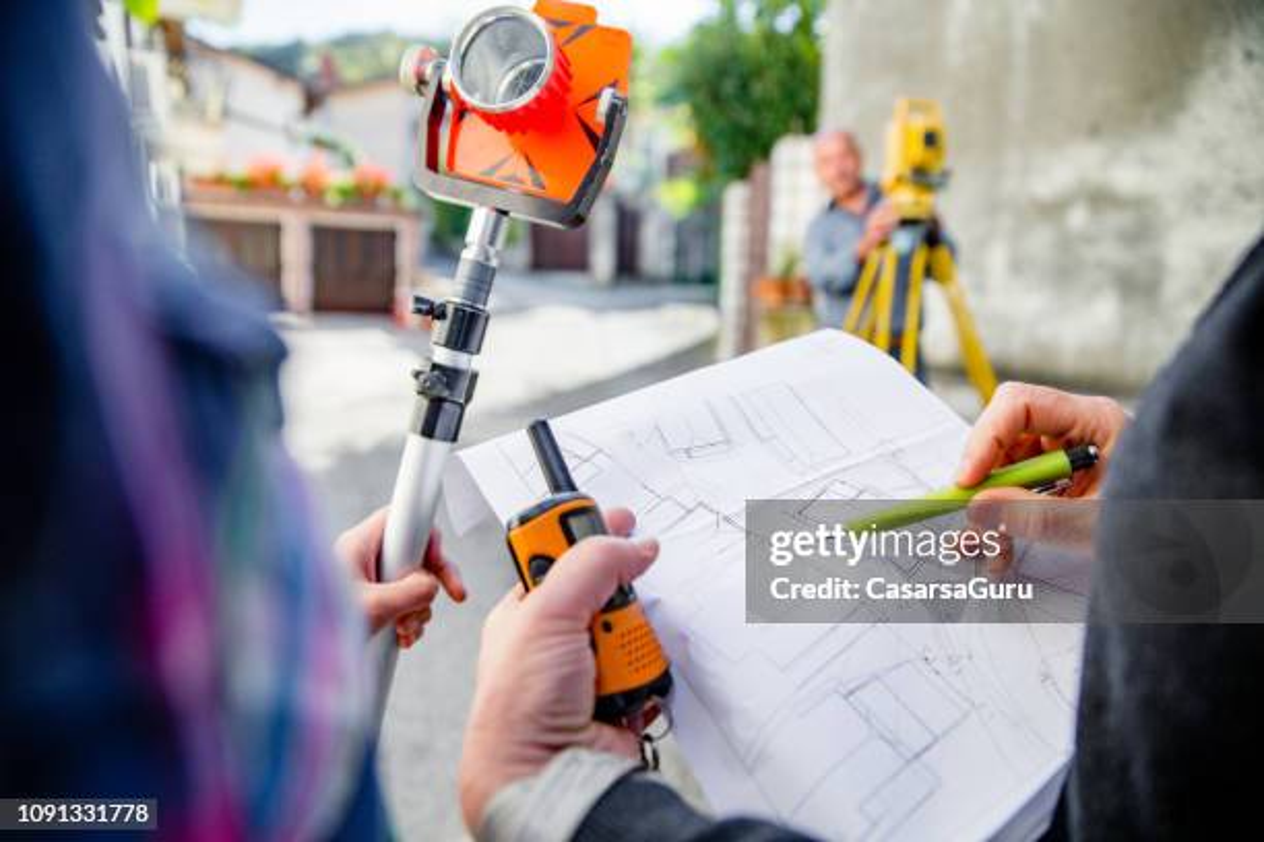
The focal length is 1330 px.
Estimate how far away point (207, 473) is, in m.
0.543
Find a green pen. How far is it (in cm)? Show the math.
Pixel: (994, 479)
Endpoints: (847, 529), (1097, 452)
Size in pixels = √((1097 − 847)² + (529 − 452)²) = 262 px
Physical size ≈ 15.2 cm
Distance = focal length × physical size ÷ size in pixels = 1330 × 15.2 ÷ 262 = 77.2 cm
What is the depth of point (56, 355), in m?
0.524
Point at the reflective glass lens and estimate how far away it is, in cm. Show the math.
Pixel: (502, 60)
Endpoints: (471, 98), (535, 25)
Size in pixels = √((535 − 471)² + (98 − 25)²) = 97 px
Physical size ≈ 5.5 cm
Distance = focal length × physical size ÷ size in pixels = 1330 × 5.5 ÷ 97 = 75.4 cm
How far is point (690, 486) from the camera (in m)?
0.781
